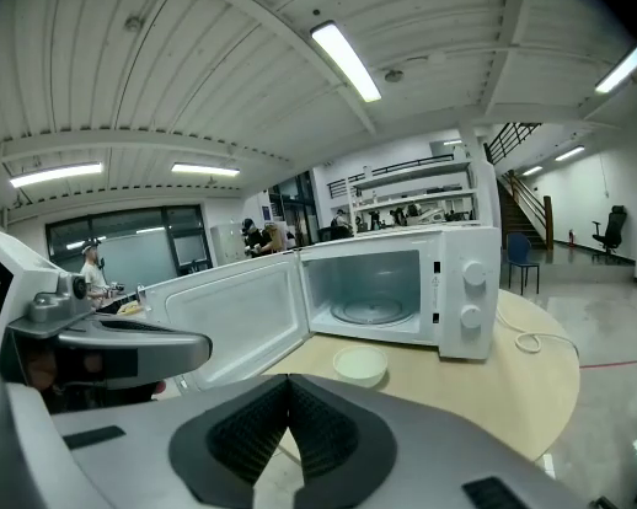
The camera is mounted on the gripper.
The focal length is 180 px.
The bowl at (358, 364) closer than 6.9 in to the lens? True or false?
false
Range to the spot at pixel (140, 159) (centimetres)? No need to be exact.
203 cm
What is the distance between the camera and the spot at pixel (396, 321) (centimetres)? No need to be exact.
43 cm
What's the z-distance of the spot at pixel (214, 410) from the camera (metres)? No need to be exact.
0.05 m
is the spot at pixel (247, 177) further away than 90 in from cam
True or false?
true
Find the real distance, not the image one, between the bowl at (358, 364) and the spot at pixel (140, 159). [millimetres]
3735 mm
